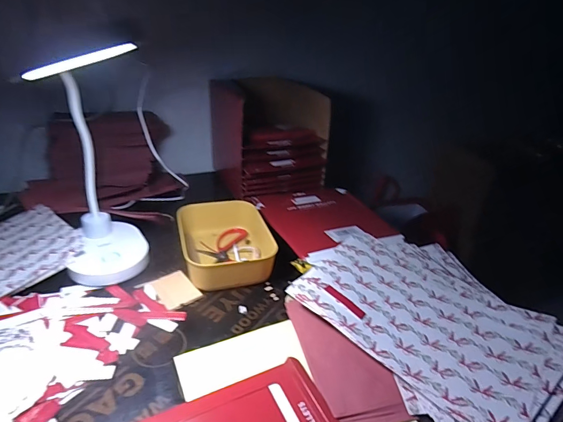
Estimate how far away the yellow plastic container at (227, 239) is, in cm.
60.6
